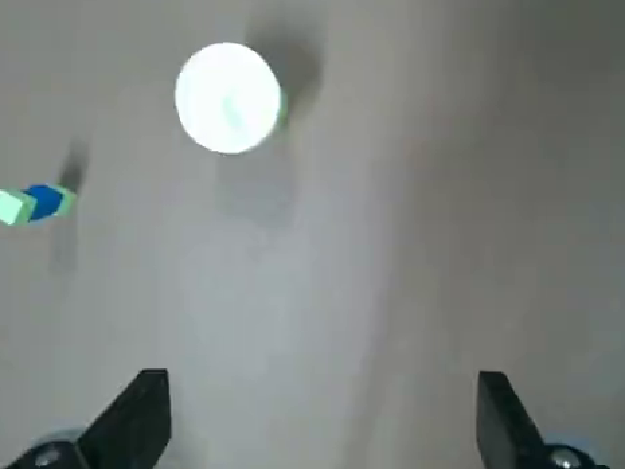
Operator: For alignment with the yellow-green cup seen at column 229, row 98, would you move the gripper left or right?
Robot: Left.
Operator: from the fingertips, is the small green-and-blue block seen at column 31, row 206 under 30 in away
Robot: Yes.
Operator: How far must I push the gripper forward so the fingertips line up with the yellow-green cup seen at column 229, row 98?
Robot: 223 mm.
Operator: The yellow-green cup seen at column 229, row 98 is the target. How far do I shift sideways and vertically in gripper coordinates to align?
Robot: Left by 83 mm, up by 101 mm.
